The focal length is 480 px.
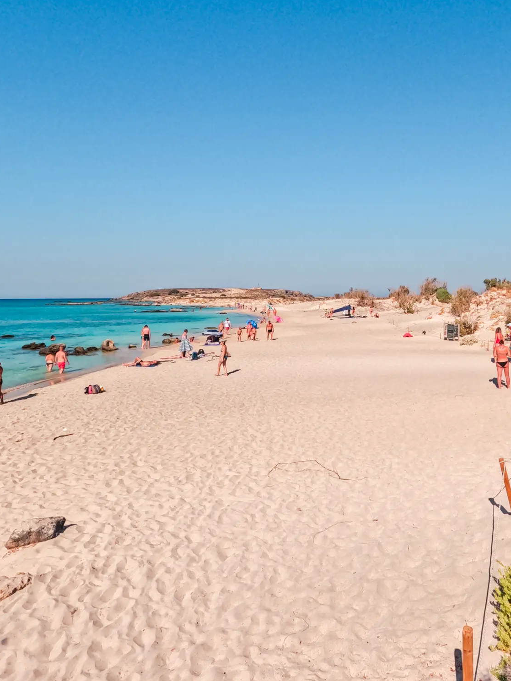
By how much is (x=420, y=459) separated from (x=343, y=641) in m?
4.69

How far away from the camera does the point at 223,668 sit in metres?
4.08

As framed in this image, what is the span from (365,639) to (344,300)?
63515 mm

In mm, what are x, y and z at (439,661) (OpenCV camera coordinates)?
(1536, 2683, 3776)

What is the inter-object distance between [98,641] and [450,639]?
326cm

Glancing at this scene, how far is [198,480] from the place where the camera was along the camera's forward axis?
8146 mm

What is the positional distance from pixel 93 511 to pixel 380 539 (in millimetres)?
4210

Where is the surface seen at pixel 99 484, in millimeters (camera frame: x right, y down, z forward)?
(-2609, 2455, 8248)

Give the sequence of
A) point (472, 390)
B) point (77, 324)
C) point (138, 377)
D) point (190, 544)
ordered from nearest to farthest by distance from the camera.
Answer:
point (190, 544)
point (472, 390)
point (138, 377)
point (77, 324)

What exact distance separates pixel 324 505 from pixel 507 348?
8.94 metres

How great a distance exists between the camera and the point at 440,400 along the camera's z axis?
1247 centimetres

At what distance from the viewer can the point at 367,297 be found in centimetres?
6280

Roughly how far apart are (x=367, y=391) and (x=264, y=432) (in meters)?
4.88

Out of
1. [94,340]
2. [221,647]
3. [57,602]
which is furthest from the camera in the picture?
[94,340]

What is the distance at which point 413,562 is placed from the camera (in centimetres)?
529

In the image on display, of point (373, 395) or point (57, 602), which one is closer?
point (57, 602)

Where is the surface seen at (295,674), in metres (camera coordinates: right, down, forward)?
(0.34, 2.83, 3.93)

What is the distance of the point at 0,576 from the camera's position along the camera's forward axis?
5620 millimetres

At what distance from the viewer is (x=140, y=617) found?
15.9 feet

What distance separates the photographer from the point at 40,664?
14.2 ft

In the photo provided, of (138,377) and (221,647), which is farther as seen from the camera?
(138,377)

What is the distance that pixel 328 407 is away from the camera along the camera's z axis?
41.3 ft

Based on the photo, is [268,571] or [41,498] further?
[41,498]
